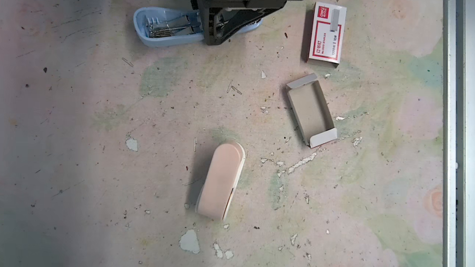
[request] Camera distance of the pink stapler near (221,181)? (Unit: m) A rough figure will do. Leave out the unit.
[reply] 0.21
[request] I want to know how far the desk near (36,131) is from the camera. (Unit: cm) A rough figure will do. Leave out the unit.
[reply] 23
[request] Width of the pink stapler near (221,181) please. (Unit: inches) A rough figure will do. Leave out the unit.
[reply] 1
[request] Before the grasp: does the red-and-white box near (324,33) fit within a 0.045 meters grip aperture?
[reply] yes
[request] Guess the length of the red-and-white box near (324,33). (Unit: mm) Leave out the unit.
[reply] 52
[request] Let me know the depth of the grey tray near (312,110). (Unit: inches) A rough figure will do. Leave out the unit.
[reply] 10
